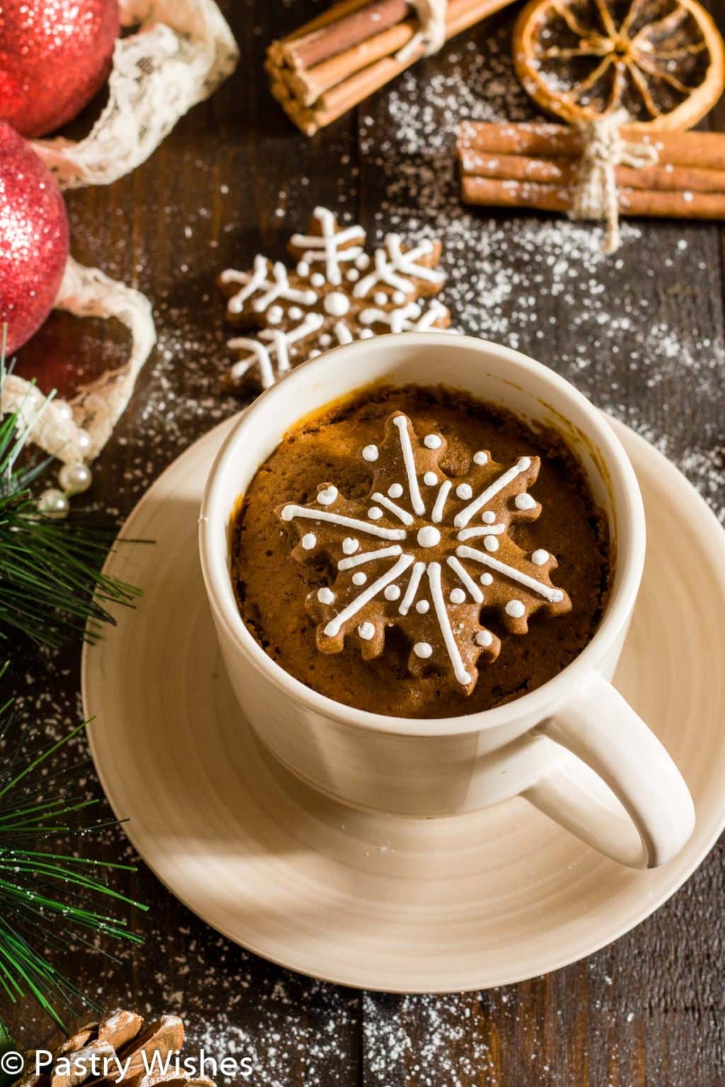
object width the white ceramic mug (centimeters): 12.0
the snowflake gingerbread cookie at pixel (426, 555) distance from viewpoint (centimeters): 36.5
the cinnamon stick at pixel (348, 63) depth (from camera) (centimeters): 50.3
